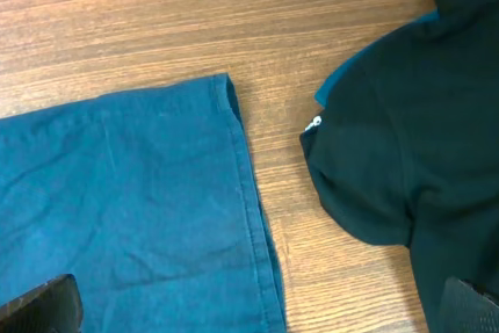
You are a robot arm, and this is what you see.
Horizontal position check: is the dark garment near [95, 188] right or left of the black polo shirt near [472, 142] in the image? left
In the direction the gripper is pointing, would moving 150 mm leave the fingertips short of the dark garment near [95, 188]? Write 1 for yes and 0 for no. 1
